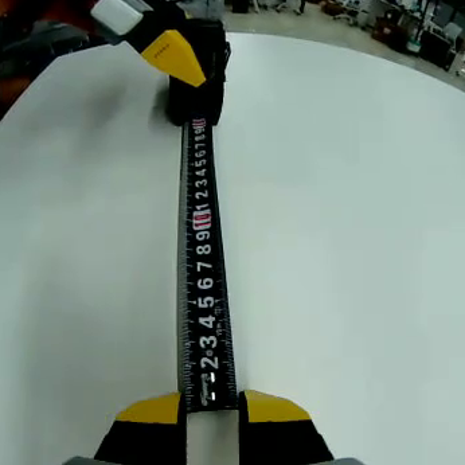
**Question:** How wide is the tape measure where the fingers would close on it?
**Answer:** About 2.4 centimeters.

